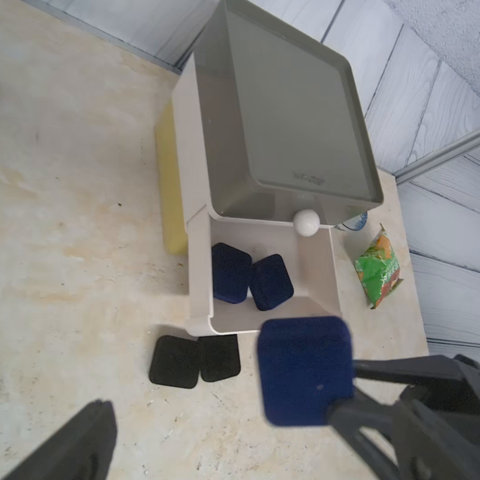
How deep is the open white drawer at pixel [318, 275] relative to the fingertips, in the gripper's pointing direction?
About 287 mm.

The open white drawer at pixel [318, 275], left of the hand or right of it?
Right.

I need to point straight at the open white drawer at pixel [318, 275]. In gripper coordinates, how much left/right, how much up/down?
Right by 104 mm / down by 145 mm.

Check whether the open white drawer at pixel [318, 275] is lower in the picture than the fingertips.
No.

